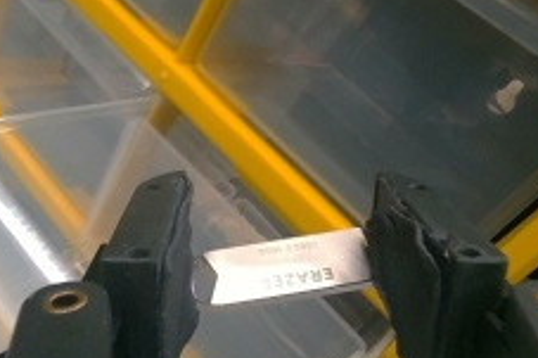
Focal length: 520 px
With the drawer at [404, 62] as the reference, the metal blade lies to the left in the picture.
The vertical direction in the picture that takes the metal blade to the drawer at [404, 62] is up.
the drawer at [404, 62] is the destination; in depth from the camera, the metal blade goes farther
